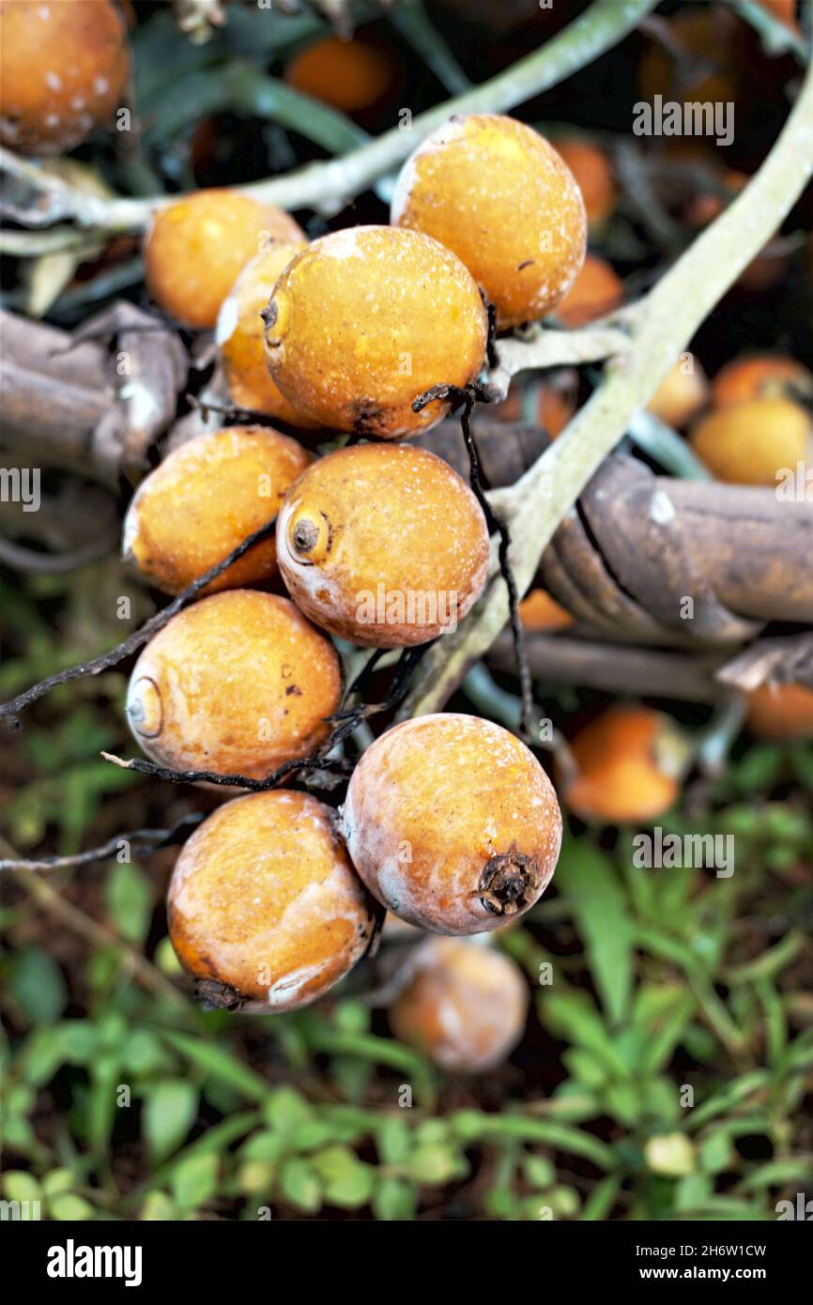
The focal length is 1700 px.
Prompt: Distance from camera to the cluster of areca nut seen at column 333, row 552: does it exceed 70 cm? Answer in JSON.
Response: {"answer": false}

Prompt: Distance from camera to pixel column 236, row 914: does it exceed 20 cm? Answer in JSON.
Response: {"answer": true}

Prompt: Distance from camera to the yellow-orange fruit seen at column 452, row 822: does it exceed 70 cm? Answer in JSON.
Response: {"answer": false}

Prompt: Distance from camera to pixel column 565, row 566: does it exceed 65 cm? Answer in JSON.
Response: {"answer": false}

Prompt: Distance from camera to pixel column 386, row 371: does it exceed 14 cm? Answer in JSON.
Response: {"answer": true}

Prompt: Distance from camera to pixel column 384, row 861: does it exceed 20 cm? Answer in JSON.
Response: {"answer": true}

